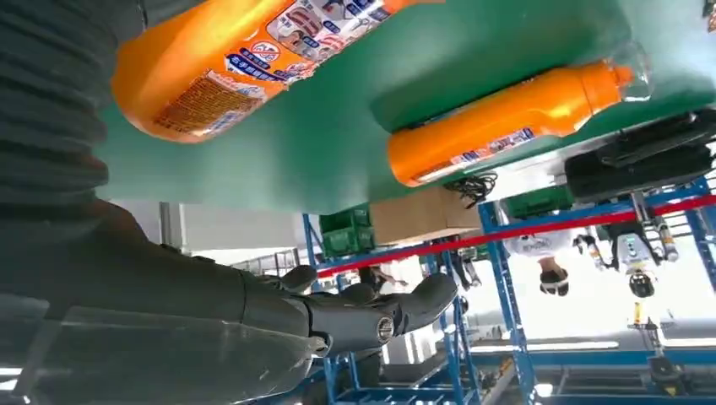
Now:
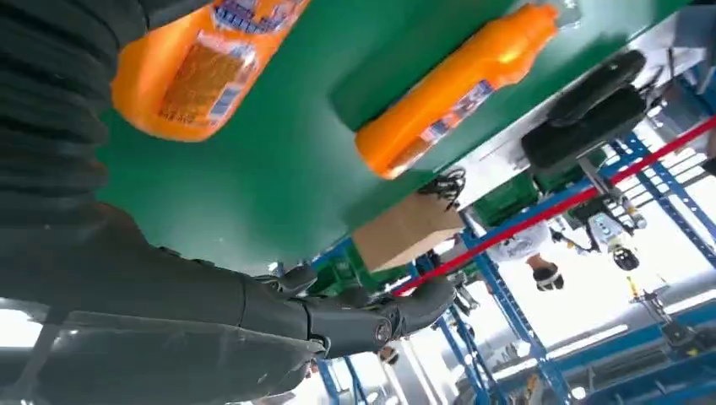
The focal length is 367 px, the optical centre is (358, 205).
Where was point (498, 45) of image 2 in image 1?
[554, 99]
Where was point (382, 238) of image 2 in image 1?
[397, 218]
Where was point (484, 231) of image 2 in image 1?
[507, 221]
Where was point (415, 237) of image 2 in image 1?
[428, 229]
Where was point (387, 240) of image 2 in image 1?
[401, 222]
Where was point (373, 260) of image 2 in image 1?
[383, 235]
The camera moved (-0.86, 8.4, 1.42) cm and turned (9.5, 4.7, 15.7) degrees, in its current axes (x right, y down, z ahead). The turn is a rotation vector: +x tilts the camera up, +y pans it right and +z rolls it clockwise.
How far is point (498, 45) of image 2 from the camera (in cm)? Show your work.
In image 1: (554, 99)
Lens distortion: small
With the camera's turn undone = (554, 99) rotated by (-9.5, -4.7, -15.7) degrees = (485, 123)
Disparity in y = 123 − 45 = 78 px
Pixels from centre = 123 − 205 = -82 px
Depth = (focal length × move down − pixels from centre × move ahead) / disparity = (367 × 8.4 − (-82) × 1.42) / 78 = (3082.8 − (-116.44)) / 78 = 3199.24 / 78 = 41.0 cm
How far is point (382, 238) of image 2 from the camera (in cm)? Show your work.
In image 1: (397, 218)
Lens distortion: small
With the camera's turn undone = (397, 218) rotated by (-9.5, -4.7, -15.7) degrees = (378, 272)
Disparity in y = 272 − 238 = 34 px
Pixels from centre = 272 − 205 = 67 px
Depth = (focal length × move down − pixels from centre × move ahead) / disparity = (367 × 8.4 − 67 × 1.42) / 34 = (3082.8 − 95.14) / 34 = 2987.66 / 34 = 87.9 cm
